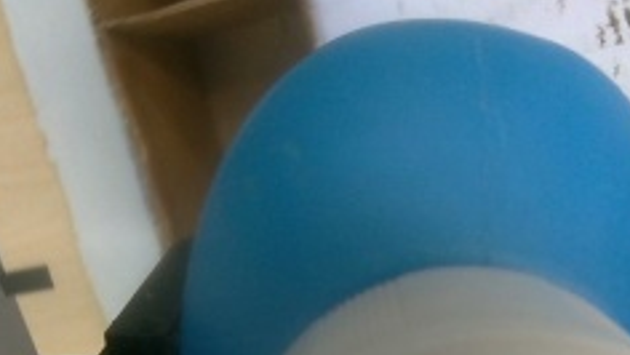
Of the two, pixel (241, 84) and pixel (137, 345), the farther is pixel (241, 84).
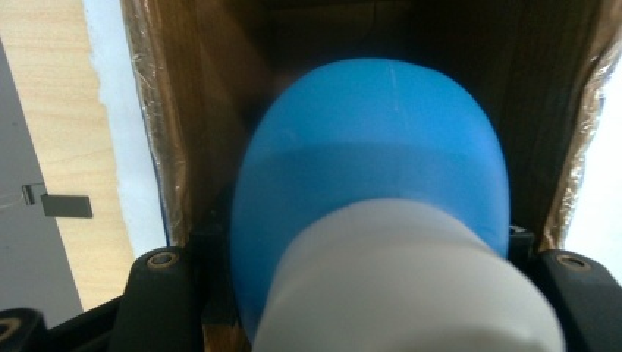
Of the two, pixel (477, 87) and pixel (304, 189), the farther is pixel (477, 87).
